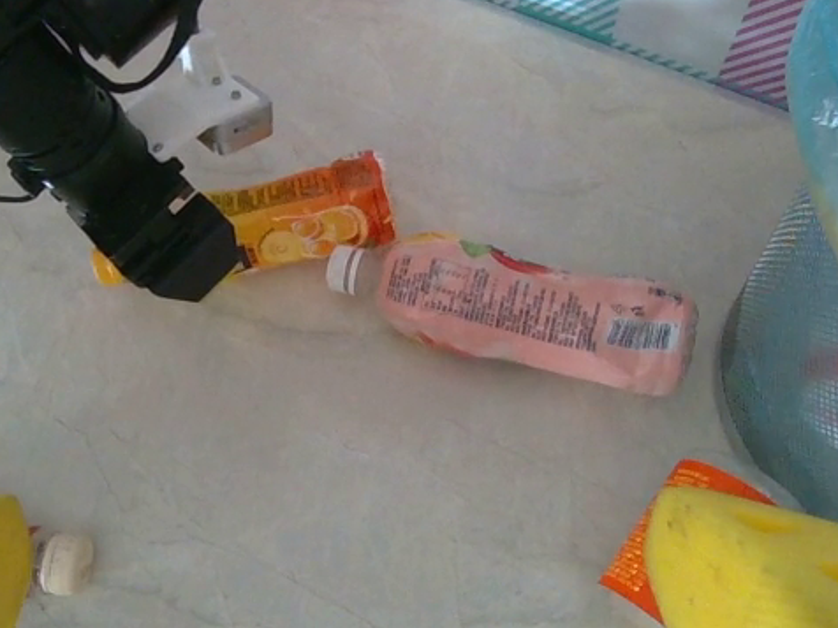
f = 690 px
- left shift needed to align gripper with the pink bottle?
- no
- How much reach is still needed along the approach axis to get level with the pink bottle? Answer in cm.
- 26.5 cm
